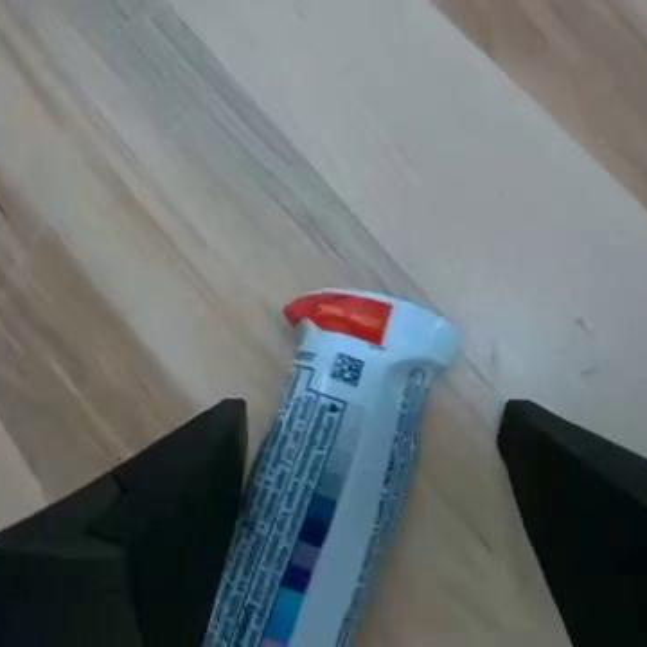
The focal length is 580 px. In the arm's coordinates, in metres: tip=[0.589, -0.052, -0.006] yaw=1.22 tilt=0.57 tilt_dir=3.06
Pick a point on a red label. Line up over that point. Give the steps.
Red label: at (351, 315)
Going straight down, the gripper lands at: (377, 425)
Offset right in the picture ≈ -0.003 m
Offset up in the picture ≈ 0.018 m
Picture right, in the arm's axes = (cos(yaw), sin(yaw)) = (cos(1.22), sin(1.22)) = (0.344, 0.939)
Picture up, in the arm's axes = (-sin(yaw), cos(yaw)) = (-0.939, 0.344)
Move = offset right * picture right + offset up * picture up = -0.003 * (0.344, 0.939) + 0.018 * (-0.939, 0.344) = (-0.018, 0.003) m
Goal = tip + move = (0.589, -0.052) + (-0.018, 0.003) = (0.571, -0.049) m
Distance to move = sqrt((-0.018)^2 + 0.003^2) = 0.018 m
Lined up before the move (within 0.02 m)? 0.018 < 0.02, so yes
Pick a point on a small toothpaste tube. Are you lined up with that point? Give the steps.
Small toothpaste tube: at (331, 475)
Going straight down, the gripper lands at: (377, 425)
Offset right in the picture ≈ -0.007 m
Offset up in the picture ≈ -0.008 m
Picture right, in the arm's axes = (cos(yaw), sin(yaw)) = (cos(1.22), sin(1.22)) = (0.344, 0.939)
Picture up, in the arm's axes = (-sin(yaw), cos(yaw)) = (-0.939, 0.344)
Move = offset right * picture right + offset up * picture up = -0.007 * (0.344, 0.939) + (-0.008) * (-0.939, 0.344) = (0.005, -0.009) m
Goal = tip + move = (0.589, -0.052) + (0.005, -0.009) = (0.594, -0.061) m
Distance to move = sqrt(0.005^2 + (-0.009)^2) = 0.010 m
Lined up (within 0.02 m)? 0.010 < 0.02, so yes
